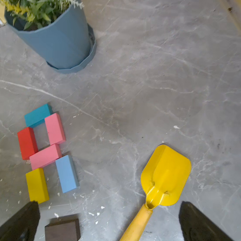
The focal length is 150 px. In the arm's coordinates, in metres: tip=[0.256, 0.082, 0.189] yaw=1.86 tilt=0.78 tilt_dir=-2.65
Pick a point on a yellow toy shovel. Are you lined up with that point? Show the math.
Yellow toy shovel: pixel (165, 175)
Where the gripper would land, going straight down: (126, 186)
Gap right in the picture ~ 0.065 m
Gap up in the picture ~ 0.019 m
Picture right, in the arm's axes = (cos(yaw), sin(yaw)) = (cos(1.86), sin(1.86)) = (-0.285, 0.958)
Picture up, in the arm's axes = (-sin(yaw), cos(yaw)) = (-0.958, -0.285)
Move = gap right * picture right + gap up * picture up = 0.065 * (-0.285, 0.958) + 0.019 * (-0.958, -0.285) = (-0.037, 0.057) m
New position = tip + move = (0.256, 0.082) + (-0.037, 0.057) = (0.219, 0.139) m
Length of the move = sqrt((-0.037)**2 + 0.057**2) = 0.068 m
Lined up (within 0.02 m)? 0.068 >= 0.02, so no
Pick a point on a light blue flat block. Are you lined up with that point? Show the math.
Light blue flat block: pixel (66, 173)
Where the gripper would land, going straight down: (126, 186)
Gap right in the picture ~ -0.112 m
Gap up in the picture ~ 0.021 m
Picture right, in the arm's axes = (cos(yaw), sin(yaw)) = (cos(1.86), sin(1.86)) = (-0.285, 0.958)
Picture up, in the arm's axes = (-sin(yaw), cos(yaw)) = (-0.958, -0.285)
Move = gap right * picture right + gap up * picture up = -0.112 * (-0.285, 0.958) + 0.021 * (-0.958, -0.285) = (0.012, -0.113) m
New position = tip + move = (0.256, 0.082) + (0.012, -0.113) = (0.268, -0.031) m
Length of the move = sqrt(0.012**2 + (-0.113)**2) = 0.114 m
Lined up (within 0.02 m)? 0.114 >= 0.02, so no
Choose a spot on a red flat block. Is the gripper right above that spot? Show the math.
Red flat block: pixel (27, 143)
Where the gripper would land, going straight down: (126, 186)
Gap right in the picture ~ -0.206 m
Gap up in the picture ~ 0.078 m
Picture right, in the arm's axes = (cos(yaw), sin(yaw)) = (cos(1.86), sin(1.86)) = (-0.285, 0.958)
Picture up, in the arm's axes = (-sin(yaw), cos(yaw)) = (-0.958, -0.285)
Move = gap right * picture right + gap up * picture up = -0.206 * (-0.285, 0.958) + 0.078 * (-0.958, -0.285) = (-0.016, -0.220) m
New position = tip + move = (0.256, 0.082) + (-0.016, -0.220) = (0.240, -0.138) m
Length of the move = sqrt((-0.016)**2 + (-0.220)**2) = 0.221 m
Lined up (within 0.02 m)? 0.221 >= 0.02, so no
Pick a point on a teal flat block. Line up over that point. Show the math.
Teal flat block: pixel (38, 115)
Where the gripper would land, going straight down: (126, 186)
Gap right in the picture ~ -0.190 m
Gap up in the picture ~ 0.135 m
Picture right, in the arm's axes = (cos(yaw), sin(yaw)) = (cos(1.86), sin(1.86)) = (-0.285, 0.958)
Picture up, in the arm's axes = (-sin(yaw), cos(yaw)) = (-0.958, -0.285)
Move = gap right * picture right + gap up * picture up = -0.190 * (-0.285, 0.958) + 0.135 * (-0.958, -0.285) = (-0.075, -0.220) m
New position = tip + move = (0.256, 0.082) + (-0.075, -0.220) = (0.181, -0.138) m
Length of the move = sqrt((-0.075)**2 + (-0.220)**2) = 0.232 m
Lined up already (within 0.02 m)? 0.232 >= 0.02, so no
